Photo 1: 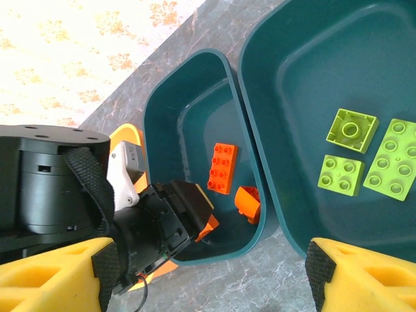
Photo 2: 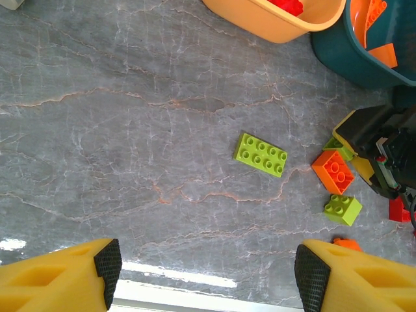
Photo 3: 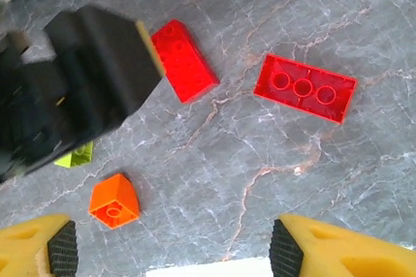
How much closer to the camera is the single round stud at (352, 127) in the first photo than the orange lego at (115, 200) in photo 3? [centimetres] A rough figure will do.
9 cm

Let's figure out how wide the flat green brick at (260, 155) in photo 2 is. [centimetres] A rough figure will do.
about 3 cm

